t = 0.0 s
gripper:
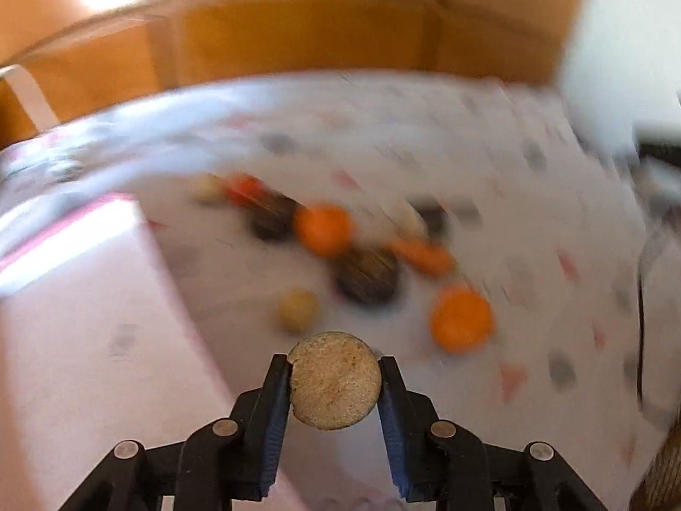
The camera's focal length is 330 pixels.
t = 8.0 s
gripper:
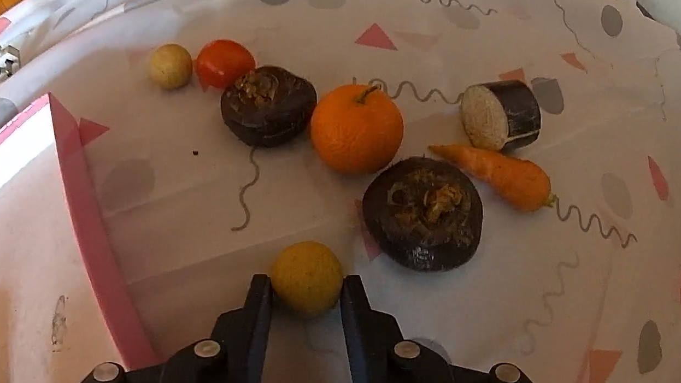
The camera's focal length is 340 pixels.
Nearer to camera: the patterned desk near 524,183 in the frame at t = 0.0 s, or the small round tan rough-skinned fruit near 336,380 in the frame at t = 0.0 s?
small round tan rough-skinned fruit
